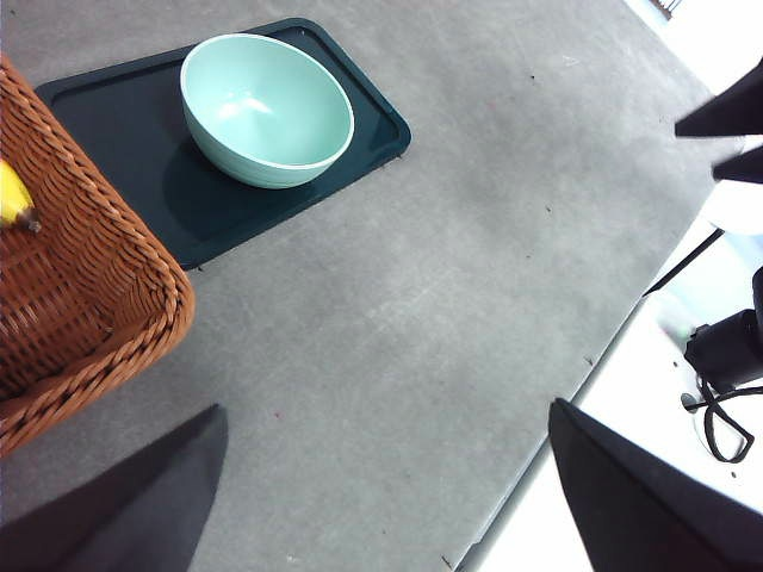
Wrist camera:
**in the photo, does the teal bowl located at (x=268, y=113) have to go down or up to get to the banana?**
down

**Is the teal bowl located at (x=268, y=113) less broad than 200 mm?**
yes

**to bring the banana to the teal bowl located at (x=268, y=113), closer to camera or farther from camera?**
farther

